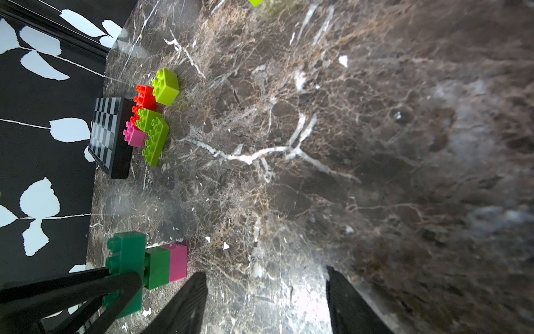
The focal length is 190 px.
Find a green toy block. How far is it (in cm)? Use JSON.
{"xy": [165, 92], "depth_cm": 25.3}
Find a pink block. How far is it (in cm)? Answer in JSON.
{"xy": [178, 249], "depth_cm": 20.5}
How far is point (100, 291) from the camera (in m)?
0.146
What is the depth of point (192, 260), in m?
0.205
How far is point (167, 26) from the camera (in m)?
0.308
